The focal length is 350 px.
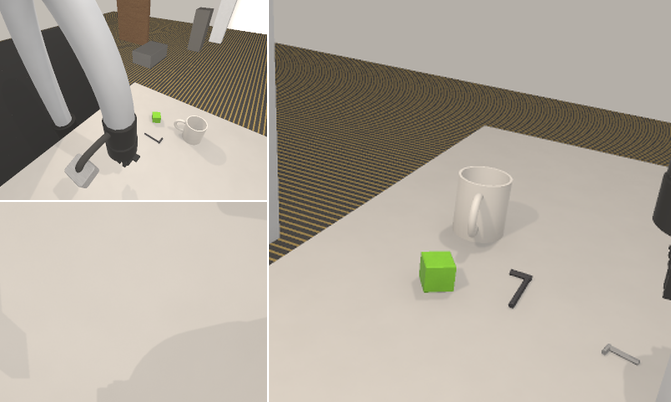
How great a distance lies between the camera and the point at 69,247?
0.566 ft

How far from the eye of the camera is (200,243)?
0.596 feet

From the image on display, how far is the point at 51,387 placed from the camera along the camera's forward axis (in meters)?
0.18

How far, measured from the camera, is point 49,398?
18.5 cm
